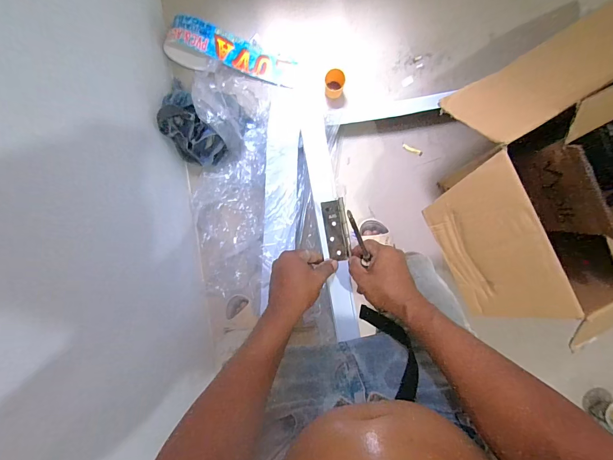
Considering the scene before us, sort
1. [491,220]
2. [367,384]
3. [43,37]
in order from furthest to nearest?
[491,220]
[43,37]
[367,384]

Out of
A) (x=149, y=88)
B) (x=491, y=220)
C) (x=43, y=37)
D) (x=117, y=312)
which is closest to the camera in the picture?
(x=43, y=37)

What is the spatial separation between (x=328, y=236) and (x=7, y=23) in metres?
0.55

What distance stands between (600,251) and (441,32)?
778 mm

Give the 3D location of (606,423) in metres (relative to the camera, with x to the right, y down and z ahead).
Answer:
(0.944, 0.610, 1.051)

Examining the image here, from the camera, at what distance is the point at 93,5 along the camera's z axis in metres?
0.68

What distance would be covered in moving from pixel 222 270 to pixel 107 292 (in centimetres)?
47.6

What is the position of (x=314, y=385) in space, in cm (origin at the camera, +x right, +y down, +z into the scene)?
(1.2, 21.8, 46.6)

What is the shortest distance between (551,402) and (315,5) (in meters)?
1.18

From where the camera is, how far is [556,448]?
0.906 ft

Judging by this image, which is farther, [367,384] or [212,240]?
[212,240]

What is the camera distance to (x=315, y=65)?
3.496ft

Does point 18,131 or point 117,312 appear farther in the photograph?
point 117,312

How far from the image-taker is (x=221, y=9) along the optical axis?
107.8cm

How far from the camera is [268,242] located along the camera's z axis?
1036mm

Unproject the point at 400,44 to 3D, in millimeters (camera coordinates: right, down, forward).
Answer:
(293, -580, 1044)

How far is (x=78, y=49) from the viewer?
0.62 m

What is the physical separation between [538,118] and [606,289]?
1.416 feet

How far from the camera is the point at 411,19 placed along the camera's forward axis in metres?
1.05

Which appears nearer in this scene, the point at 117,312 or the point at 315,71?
the point at 117,312

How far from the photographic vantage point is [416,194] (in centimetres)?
109.8

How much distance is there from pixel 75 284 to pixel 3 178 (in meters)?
0.20

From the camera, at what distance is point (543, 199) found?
31.71 inches
